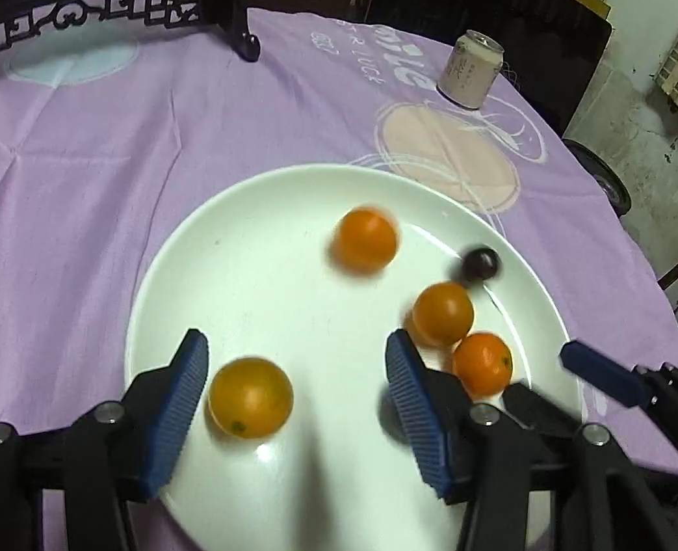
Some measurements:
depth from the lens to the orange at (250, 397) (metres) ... 0.150
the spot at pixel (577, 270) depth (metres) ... 0.330
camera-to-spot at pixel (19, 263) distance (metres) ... 0.177
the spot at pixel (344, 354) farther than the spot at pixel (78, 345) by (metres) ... 0.047
